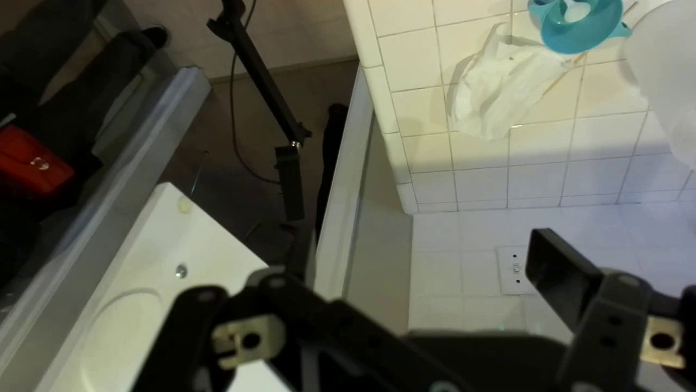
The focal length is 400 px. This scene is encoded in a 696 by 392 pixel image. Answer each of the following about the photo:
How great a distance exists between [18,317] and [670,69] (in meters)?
1.583

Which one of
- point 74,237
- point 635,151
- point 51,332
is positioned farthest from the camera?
point 74,237

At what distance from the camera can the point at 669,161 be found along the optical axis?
76.9 centimetres

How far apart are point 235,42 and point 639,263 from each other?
0.839 metres

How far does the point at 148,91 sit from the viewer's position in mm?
1946

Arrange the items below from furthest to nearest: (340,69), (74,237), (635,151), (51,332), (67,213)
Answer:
(340,69) → (67,213) → (74,237) → (51,332) → (635,151)

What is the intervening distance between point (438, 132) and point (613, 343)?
0.742m

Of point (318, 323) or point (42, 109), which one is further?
point (42, 109)

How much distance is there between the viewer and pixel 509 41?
24.63 inches

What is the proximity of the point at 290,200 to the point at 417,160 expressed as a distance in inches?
13.41

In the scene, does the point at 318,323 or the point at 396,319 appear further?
the point at 396,319

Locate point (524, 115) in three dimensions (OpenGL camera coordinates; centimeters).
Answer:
(32.2, 14.9, -73.1)

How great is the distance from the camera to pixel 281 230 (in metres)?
2.982

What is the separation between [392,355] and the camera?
0.079m

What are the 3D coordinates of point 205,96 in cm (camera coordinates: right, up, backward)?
(-73.4, 51.0, -203.7)

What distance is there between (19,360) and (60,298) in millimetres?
189

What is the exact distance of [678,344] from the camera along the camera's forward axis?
0.363 ft

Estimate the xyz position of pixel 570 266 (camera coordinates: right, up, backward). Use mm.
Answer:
(72, -23, -130)

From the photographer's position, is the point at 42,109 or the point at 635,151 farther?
the point at 42,109

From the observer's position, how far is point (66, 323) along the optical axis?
1.240 meters

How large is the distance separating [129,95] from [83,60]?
0.750ft

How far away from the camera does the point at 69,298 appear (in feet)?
4.101

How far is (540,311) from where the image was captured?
0.776m
